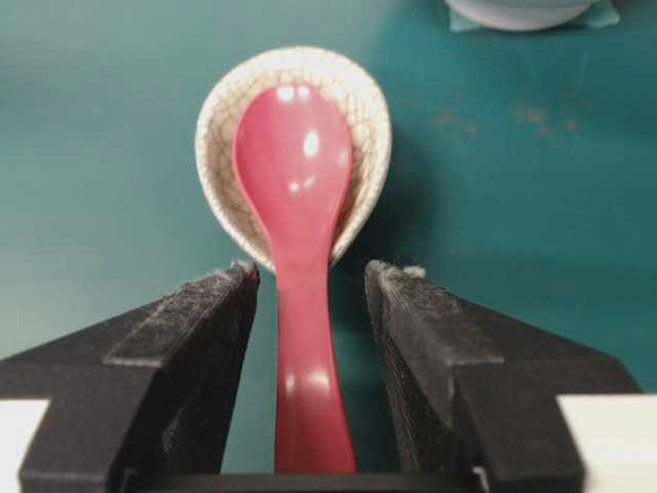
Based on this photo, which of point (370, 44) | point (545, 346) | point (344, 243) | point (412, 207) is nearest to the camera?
point (545, 346)

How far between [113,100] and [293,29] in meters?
0.077

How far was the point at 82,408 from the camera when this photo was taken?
0.079 meters

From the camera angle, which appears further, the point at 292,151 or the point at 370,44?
the point at 370,44

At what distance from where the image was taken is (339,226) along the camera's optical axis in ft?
0.633

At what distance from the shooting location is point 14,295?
213 millimetres

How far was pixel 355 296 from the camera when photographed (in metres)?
0.204

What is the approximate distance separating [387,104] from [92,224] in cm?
11.2

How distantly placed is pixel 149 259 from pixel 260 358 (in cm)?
5.2

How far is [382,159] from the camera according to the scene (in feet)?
0.647

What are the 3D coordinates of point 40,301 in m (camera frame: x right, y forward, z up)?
(-0.090, 0.211, -0.014)

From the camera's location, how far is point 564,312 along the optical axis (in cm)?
19.5

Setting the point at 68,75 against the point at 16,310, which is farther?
the point at 68,75

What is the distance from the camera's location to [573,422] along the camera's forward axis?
3.03 inches

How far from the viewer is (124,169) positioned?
237 millimetres

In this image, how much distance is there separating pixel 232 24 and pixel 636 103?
0.160 metres

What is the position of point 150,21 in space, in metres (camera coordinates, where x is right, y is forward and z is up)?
(-0.074, 0.284, 0.100)

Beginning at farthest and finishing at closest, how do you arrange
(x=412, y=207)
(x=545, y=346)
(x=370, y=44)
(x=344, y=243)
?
(x=370, y=44)
(x=412, y=207)
(x=344, y=243)
(x=545, y=346)

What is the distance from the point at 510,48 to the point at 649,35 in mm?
53

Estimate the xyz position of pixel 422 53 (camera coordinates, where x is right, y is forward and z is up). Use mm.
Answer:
(38, 257, 78)

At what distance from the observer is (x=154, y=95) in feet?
0.843

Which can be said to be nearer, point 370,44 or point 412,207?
point 412,207

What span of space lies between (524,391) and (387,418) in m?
0.105
